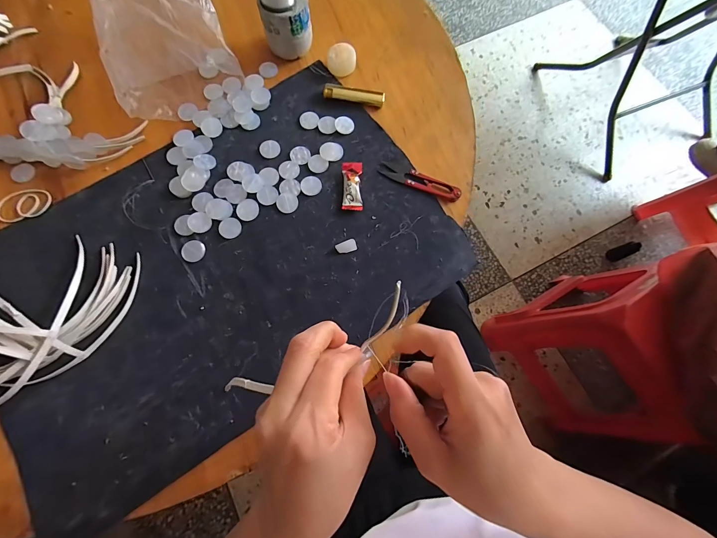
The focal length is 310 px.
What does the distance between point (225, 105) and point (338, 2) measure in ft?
0.822

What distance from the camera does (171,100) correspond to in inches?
16.45

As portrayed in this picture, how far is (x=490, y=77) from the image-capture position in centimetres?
131.5

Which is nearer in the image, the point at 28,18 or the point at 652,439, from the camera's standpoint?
the point at 28,18

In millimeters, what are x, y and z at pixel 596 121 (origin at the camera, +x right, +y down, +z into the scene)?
(953, -593, 1258)

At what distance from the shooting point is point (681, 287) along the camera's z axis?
0.548m

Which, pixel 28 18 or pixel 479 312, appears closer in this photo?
pixel 28 18

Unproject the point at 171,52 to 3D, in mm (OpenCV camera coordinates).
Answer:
(-219, -253, 367)

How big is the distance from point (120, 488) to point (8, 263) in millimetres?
277

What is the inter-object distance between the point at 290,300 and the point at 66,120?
38.4 centimetres

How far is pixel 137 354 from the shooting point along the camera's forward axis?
326mm

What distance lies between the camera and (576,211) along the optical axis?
1157 millimetres

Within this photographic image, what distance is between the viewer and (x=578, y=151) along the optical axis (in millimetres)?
1220

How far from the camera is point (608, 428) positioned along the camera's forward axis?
77.4 centimetres

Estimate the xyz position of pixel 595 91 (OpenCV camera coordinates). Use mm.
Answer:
(960, -720, 1269)

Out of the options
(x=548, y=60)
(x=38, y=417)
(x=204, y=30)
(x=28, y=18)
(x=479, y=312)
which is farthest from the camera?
(x=548, y=60)

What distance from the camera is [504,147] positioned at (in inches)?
47.38

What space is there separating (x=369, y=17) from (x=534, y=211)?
3.102 ft

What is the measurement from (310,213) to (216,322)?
162 mm

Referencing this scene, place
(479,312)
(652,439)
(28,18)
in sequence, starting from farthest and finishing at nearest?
(479,312) > (652,439) > (28,18)

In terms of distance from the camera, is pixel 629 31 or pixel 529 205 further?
pixel 629 31

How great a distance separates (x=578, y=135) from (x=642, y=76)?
366 mm

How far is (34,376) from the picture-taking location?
0.990 ft
